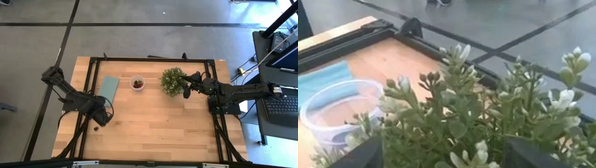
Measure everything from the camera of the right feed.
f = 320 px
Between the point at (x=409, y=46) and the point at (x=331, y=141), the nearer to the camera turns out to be the point at (x=331, y=141).
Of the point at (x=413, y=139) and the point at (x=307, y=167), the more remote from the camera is the point at (x=307, y=167).
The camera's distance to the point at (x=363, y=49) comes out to 69.3 cm.
